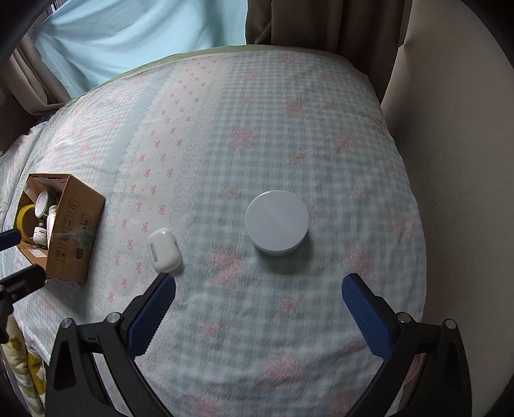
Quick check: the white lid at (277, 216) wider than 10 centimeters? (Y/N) N
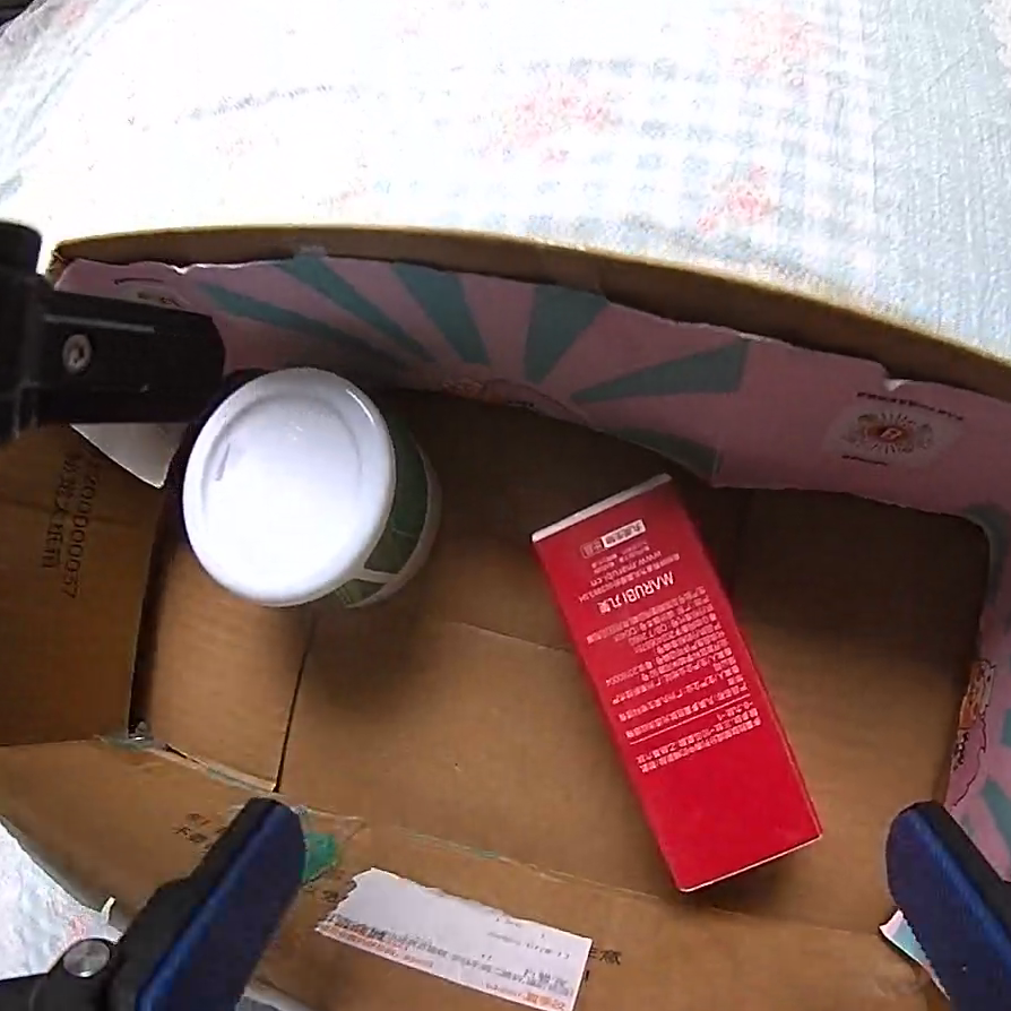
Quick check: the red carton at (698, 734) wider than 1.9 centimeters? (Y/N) Y
